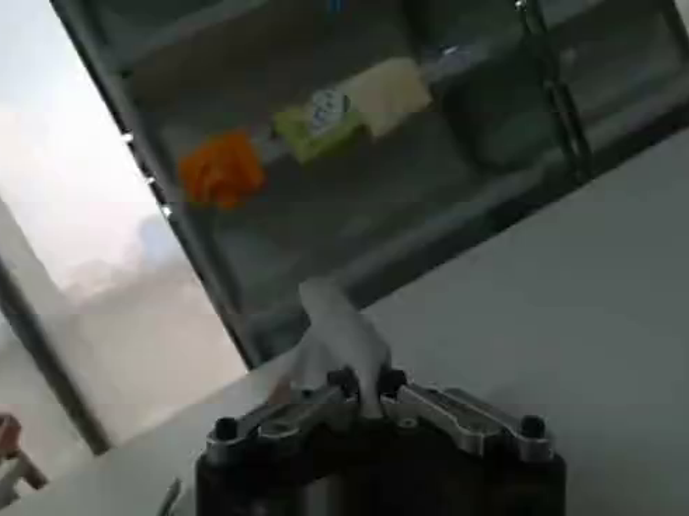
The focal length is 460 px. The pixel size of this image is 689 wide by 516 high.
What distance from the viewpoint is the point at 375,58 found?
155.3 centimetres

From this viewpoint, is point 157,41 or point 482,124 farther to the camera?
point 482,124

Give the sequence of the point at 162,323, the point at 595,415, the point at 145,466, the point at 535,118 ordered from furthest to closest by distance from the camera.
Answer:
the point at 162,323
the point at 535,118
the point at 145,466
the point at 595,415

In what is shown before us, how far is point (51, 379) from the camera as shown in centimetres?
158.8

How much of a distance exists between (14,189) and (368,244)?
3.968 ft

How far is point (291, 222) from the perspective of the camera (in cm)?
149.9

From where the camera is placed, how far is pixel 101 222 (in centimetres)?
158.0

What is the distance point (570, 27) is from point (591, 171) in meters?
0.784

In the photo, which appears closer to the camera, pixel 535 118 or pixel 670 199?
pixel 670 199

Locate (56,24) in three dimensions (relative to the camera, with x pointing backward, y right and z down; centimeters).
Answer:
(-150.8, -95.0, -77.1)

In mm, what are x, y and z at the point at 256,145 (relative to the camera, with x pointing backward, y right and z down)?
(-1134, -217, -276)

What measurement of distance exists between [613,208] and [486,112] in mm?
940

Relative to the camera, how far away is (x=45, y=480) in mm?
1336

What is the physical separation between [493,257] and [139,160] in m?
0.736

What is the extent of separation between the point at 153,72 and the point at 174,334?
896mm

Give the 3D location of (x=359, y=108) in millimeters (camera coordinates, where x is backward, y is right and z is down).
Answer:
(-1141, 37, -366)

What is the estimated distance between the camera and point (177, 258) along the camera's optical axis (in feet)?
5.334

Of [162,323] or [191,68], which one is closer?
[191,68]

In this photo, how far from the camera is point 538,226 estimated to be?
0.629 metres

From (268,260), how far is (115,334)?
64.5 cm

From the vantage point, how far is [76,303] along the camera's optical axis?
62.82 inches

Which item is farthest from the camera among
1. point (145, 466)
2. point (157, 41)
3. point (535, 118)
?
point (535, 118)

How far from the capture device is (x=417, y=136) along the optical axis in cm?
157.6
